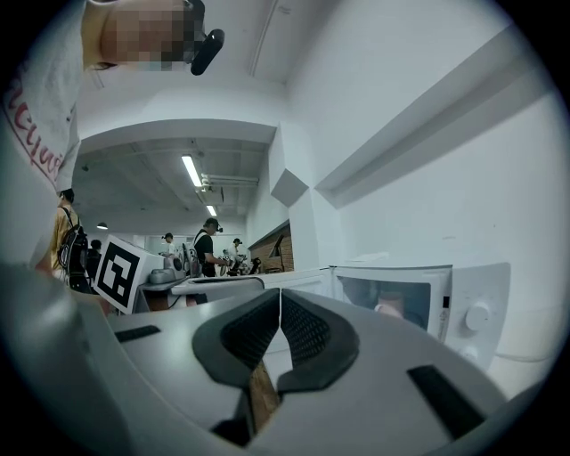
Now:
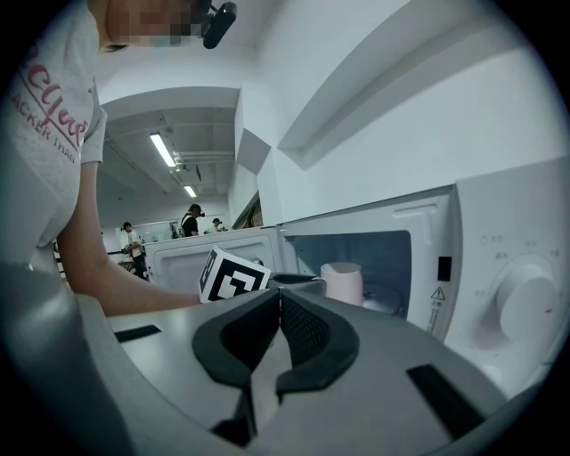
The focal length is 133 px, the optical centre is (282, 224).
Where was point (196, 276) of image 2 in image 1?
hidden
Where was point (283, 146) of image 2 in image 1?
[319, 187]
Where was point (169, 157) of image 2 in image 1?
[197, 177]
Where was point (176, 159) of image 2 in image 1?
[204, 181]
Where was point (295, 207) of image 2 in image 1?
[329, 242]
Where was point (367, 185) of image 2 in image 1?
[395, 230]
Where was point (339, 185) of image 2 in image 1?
[371, 227]
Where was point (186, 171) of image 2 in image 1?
[211, 192]
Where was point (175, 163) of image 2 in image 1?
[201, 184]
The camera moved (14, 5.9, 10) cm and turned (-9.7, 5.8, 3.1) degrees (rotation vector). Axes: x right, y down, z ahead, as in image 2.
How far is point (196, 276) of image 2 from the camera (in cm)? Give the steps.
Same point in image 1: hidden, so can't triangulate
Depth by eye ≈ 29.0 cm
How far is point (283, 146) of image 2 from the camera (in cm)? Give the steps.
Same point in image 1: (319, 187)
Lens distortion: too large to triangulate
Depth by eye ≈ 73.1 cm
